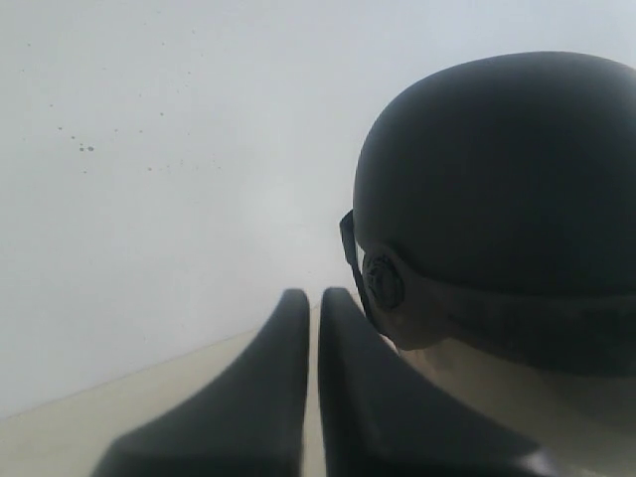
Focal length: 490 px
| depth at the spot at [303, 248] | 75 centimetres |
| the spot at [110, 81] depth estimate | 57 centimetres |
| Euclidean distance the spot at [129, 409] to the spot at [303, 248] | 32 centimetres |
| distance from the spot at [42, 406] to the spot at [110, 81] | 42 centimetres |
| the spot at [148, 139] depth (from camera) | 60 centimetres |
| estimated depth of the spot at [42, 406] | 63 centimetres |
| depth to the spot at [139, 86] | 58 centimetres |
| viewer distance to the spot at [91, 384] | 66 centimetres |
